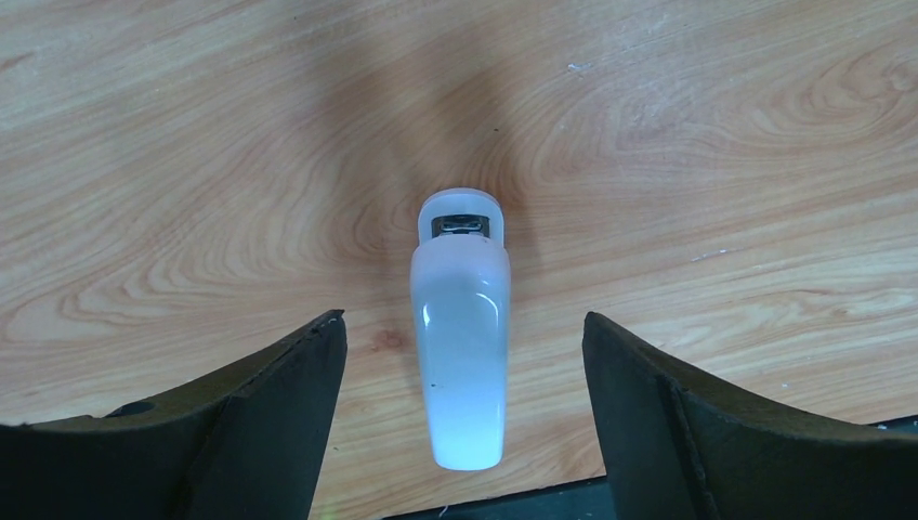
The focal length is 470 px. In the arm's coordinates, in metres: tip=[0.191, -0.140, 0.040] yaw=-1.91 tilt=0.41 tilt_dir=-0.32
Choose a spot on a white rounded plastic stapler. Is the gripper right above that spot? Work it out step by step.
White rounded plastic stapler: at (460, 262)
Where the gripper would land: (462, 319)
Error right in the image ≈ -0.001 m
Error up in the image ≈ 0.026 m
Image right, in the arm's axes = (cos(yaw), sin(yaw)) = (cos(-1.91), sin(-1.91)) = (-0.333, -0.943)
Image up, in the arm's axes = (-sin(yaw), cos(yaw)) = (0.943, -0.333)
Move = error right × image right + error up × image up = -0.001 × (-0.333, -0.943) + 0.026 × (0.943, -0.333) = (0.025, -0.008) m
Goal = tip + move = (0.191, -0.140) + (0.025, -0.008) = (0.216, -0.148) m
Length of the move = √(0.025² + (-0.008)²) = 0.026 m
Lined up (within 0.02 m)? 0.026 ≥ 0.02, so no
